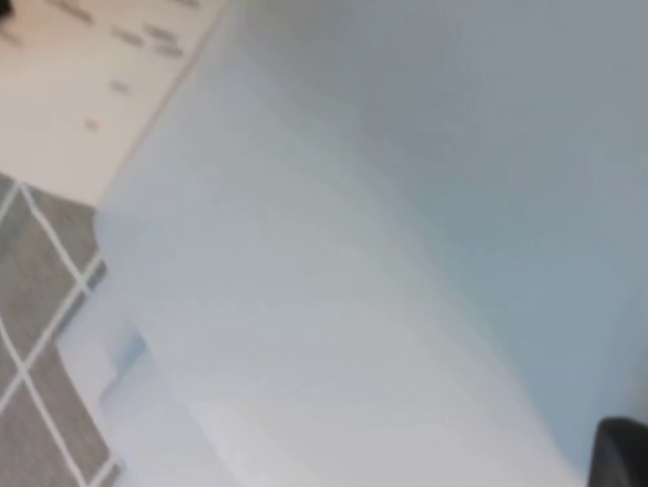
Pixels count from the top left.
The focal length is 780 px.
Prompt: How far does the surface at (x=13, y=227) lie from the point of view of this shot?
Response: 26.5 cm

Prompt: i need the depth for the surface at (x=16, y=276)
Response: 26.2 cm

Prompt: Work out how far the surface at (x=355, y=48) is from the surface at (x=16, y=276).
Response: 15.7 cm

